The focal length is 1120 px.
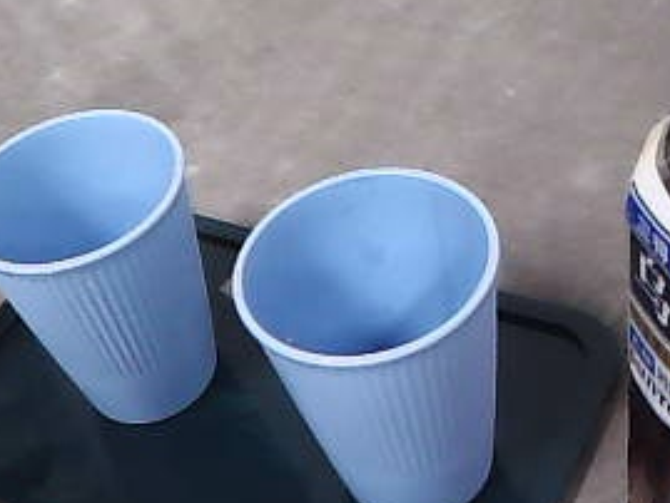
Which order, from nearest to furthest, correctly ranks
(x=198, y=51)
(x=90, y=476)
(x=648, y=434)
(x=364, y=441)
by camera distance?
1. (x=648, y=434)
2. (x=364, y=441)
3. (x=90, y=476)
4. (x=198, y=51)

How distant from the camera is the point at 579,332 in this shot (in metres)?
0.441

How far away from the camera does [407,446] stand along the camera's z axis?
35.6 cm

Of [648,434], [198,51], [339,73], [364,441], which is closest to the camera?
[648,434]

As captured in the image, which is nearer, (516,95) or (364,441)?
(364,441)

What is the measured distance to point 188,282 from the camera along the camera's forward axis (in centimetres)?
41.5

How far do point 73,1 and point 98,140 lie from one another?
0.295 m

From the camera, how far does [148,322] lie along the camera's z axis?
15.91 inches

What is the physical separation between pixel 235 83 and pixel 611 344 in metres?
0.263

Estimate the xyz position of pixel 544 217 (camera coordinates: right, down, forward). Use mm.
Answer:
(92, -15, 493)

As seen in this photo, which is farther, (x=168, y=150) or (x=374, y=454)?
(x=168, y=150)

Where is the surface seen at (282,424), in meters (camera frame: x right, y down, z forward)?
(-0.020, 0.068, 0.438)

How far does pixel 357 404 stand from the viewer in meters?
0.335

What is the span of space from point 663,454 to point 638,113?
0.829 feet

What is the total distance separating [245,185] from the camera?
542 mm

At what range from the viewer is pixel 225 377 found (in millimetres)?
459

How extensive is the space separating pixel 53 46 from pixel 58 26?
0.020m

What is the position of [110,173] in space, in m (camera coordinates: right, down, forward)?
(-0.086, -0.030, 0.430)

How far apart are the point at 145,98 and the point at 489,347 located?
319 millimetres

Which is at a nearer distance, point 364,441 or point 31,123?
point 364,441

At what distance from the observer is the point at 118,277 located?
379 millimetres

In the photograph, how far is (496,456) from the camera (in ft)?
1.347

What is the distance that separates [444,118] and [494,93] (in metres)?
0.029
